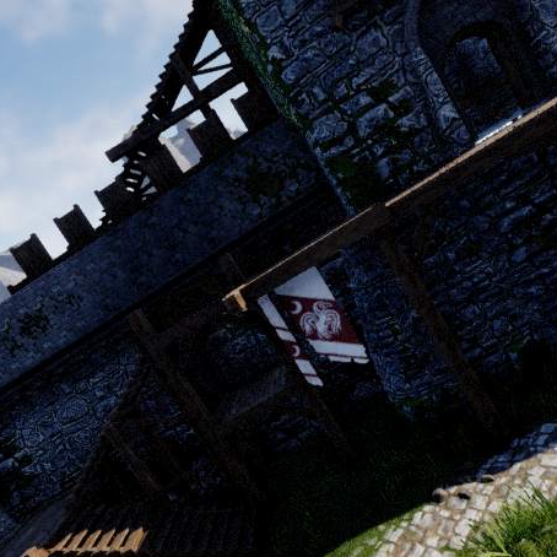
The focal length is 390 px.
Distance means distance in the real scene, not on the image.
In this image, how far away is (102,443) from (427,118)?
13.1 m

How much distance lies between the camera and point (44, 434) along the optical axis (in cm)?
1504

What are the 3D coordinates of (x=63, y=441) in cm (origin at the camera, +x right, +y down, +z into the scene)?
(-839, 636, 1504)

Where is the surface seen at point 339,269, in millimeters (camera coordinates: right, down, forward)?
(2187, -305, 14101)

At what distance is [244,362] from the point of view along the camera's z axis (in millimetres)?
14525

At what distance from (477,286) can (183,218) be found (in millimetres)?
9403

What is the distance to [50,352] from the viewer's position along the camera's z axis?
46.6 feet

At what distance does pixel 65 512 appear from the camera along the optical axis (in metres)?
11.8

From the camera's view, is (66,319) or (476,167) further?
(66,319)

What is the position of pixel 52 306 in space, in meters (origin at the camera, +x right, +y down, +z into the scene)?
(-8.11, 1.01, 14.03)

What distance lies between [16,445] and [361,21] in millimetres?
18791

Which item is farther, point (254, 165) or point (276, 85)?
point (254, 165)

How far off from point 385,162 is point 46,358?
43.8ft

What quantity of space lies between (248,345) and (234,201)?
17.0 ft

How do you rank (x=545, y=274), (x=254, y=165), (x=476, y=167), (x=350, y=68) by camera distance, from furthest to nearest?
(x=254, y=165), (x=350, y=68), (x=545, y=274), (x=476, y=167)

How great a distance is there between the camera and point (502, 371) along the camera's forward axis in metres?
10.3

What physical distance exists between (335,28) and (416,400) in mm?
9714

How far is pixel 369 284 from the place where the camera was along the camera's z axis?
10712mm

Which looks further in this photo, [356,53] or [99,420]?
[99,420]

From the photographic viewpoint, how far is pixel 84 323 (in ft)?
46.1

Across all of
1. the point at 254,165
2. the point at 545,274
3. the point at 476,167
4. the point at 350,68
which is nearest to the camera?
the point at 476,167

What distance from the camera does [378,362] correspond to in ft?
36.1

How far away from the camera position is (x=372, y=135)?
11.0m
